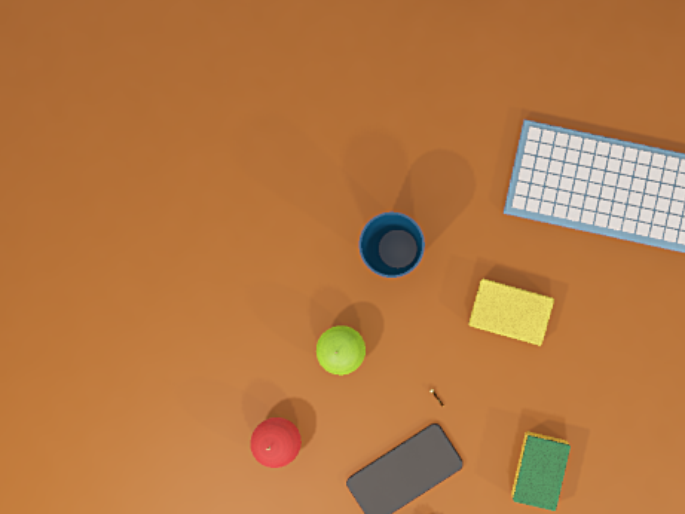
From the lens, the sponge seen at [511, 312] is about 934 mm away.
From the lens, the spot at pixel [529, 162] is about 949 mm away.
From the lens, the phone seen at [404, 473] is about 966 mm away.
